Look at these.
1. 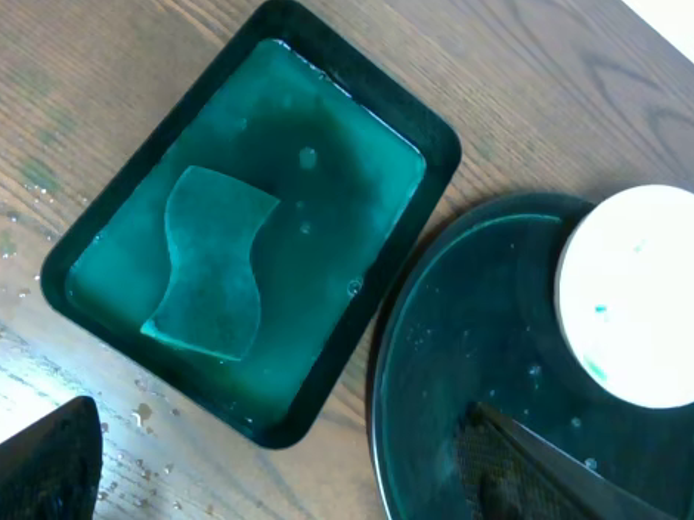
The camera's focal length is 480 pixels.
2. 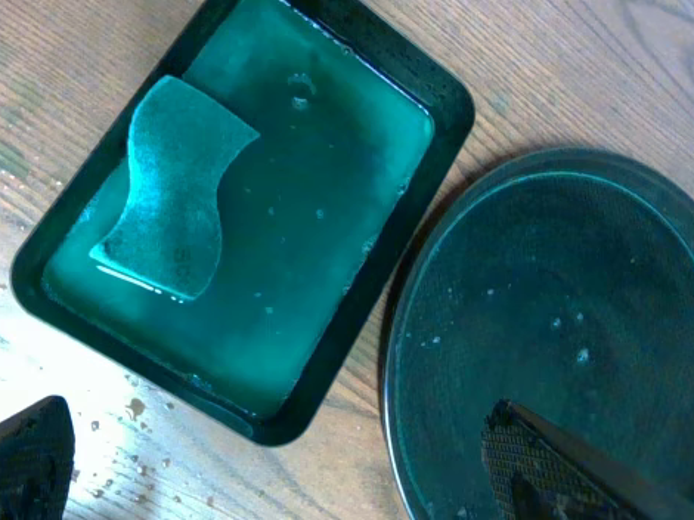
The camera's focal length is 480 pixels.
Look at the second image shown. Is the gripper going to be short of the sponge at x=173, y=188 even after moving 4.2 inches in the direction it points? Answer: Yep
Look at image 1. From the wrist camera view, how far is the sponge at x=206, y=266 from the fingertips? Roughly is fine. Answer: About 10 inches.
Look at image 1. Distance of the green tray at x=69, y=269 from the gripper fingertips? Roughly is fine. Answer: About 10 inches straight-line.
